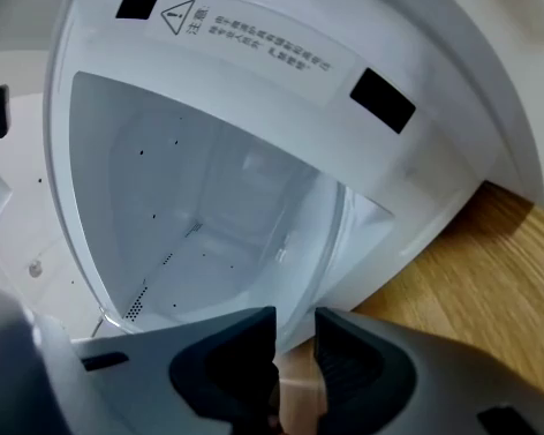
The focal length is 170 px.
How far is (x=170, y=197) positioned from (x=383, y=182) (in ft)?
0.95

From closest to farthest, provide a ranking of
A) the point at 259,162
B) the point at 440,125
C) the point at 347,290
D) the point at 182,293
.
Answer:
the point at 440,125 → the point at 347,290 → the point at 182,293 → the point at 259,162

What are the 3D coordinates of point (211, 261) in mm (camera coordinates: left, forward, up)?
(122, 339, -86)

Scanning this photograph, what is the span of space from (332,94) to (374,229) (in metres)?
0.06

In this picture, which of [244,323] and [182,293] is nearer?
[244,323]

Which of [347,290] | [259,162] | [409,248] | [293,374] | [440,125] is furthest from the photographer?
[259,162]

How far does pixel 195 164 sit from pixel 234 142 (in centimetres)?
7.6

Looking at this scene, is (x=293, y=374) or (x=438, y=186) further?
(x=293, y=374)

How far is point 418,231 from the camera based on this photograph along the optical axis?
6.5cm

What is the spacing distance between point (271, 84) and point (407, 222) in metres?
0.08

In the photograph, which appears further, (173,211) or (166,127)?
(173,211)

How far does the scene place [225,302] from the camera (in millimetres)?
283

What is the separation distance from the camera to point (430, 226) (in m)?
0.06

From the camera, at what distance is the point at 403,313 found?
0.265 ft

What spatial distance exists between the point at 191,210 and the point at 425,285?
37.5 cm

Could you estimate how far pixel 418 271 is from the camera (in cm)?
8.4

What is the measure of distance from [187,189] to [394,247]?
31.9 centimetres

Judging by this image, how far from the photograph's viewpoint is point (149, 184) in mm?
202

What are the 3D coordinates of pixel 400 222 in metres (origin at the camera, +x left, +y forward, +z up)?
(-0.056, 0.064, -0.002)

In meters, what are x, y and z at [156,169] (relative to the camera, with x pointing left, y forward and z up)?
(0.148, 0.202, 0.061)

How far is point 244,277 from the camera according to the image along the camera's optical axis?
334mm

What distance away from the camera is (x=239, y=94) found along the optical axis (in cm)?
5.0

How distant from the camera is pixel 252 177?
325 mm
